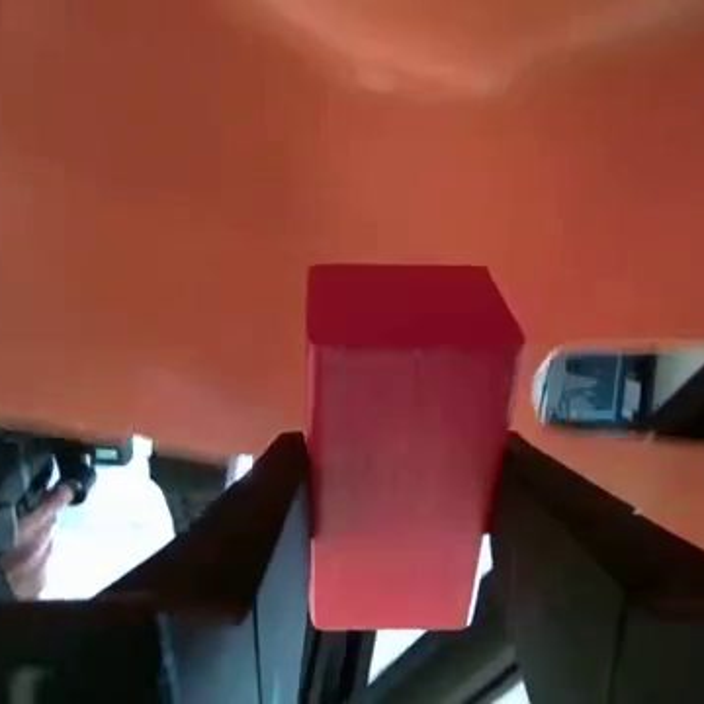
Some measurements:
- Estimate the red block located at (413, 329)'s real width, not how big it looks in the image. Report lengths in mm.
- 26 millimetres
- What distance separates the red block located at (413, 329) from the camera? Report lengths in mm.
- 81 millimetres
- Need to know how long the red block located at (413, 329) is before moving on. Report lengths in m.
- 0.056 metres
